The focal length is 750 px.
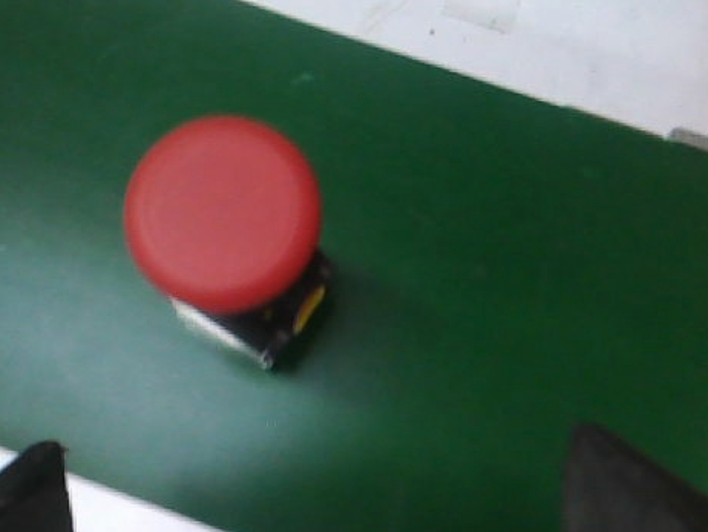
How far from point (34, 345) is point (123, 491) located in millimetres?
48

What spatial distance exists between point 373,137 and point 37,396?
123 mm

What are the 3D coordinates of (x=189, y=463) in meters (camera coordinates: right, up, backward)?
(-0.045, -0.054, -0.202)

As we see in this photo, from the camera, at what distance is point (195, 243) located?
13.6 centimetres

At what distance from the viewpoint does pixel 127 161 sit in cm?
22.3

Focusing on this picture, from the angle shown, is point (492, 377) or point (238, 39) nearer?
point (492, 377)

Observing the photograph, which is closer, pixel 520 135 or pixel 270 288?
pixel 270 288

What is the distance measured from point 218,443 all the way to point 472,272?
88 millimetres

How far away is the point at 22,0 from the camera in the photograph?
23.5 centimetres

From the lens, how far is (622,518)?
0.098m

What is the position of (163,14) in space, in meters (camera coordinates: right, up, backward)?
(-0.060, 0.079, -0.237)

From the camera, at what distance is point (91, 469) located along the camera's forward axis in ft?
0.655

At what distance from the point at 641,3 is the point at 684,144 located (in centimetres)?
12.2

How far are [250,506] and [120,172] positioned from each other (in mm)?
104

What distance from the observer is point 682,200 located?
0.233 m

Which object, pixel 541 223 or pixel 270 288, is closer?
pixel 270 288

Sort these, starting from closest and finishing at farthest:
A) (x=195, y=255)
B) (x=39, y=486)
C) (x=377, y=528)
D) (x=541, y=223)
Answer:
(x=39, y=486), (x=195, y=255), (x=377, y=528), (x=541, y=223)

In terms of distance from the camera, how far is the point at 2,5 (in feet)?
0.767

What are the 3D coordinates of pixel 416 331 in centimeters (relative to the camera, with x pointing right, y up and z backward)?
(1.8, -1.9, -21.7)

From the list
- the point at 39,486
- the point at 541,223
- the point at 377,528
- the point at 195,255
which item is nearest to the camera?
the point at 39,486

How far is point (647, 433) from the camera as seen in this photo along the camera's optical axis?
0.214 meters

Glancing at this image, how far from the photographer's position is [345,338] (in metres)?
0.215

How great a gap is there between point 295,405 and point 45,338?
7.3 centimetres
